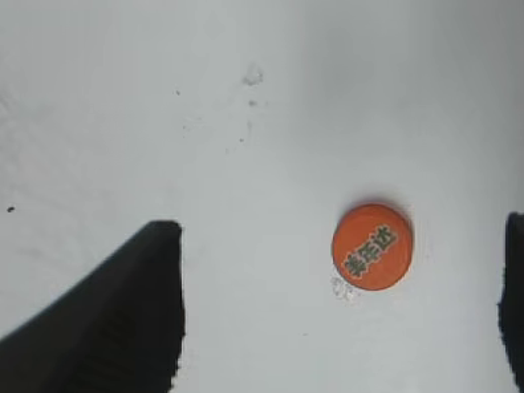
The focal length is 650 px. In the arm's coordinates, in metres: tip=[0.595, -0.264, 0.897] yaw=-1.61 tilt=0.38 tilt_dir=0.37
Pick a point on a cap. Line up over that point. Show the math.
Cap: pixel (370, 246)
Where the gripper would land: (387, 177)
Gap right in the image ~ -0.005 m
Gap up in the image ~ -0.023 m
Image right, in the arm's axes = (cos(yaw), sin(yaw)) = (cos(-1.61), sin(-1.61)) = (-0.039, -0.999)
Image up, in the arm's axes = (-sin(yaw), cos(yaw)) = (0.999, -0.039)
Move = gap right * image right + gap up * image up = -0.005 * (-0.039, -0.999) + (-0.023) * (0.999, -0.039) = (-0.023, 0.006) m
New position = tip + move = (0.595, -0.264) + (-0.023, 0.006) = (0.572, -0.258) m
Distance to move = sqrt((-0.023)**2 + 0.006**2) = 0.024 m
Lined up to begin with (within 0.02 m)? 0.024 >= 0.02, so no
